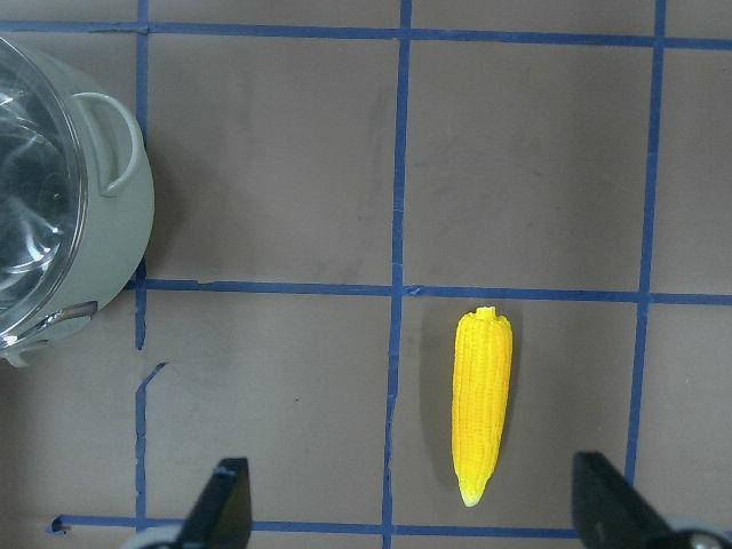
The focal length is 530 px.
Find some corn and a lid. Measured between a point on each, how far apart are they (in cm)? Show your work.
Corn: pixel (484, 337), depth ≈ 46.4 cm
Lid: pixel (41, 166), depth ≈ 44.8 cm
Difference across the image ≈ 40.6 cm
Depth difference = 46.4 - 44.8 = 1.6 cm
Straight-line distance = √(difference across the image² + depth difference²) = √(40.6² + 1.6²) = 40.6 cm
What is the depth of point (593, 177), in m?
0.50
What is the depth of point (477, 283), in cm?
50.4
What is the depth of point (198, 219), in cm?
49.9
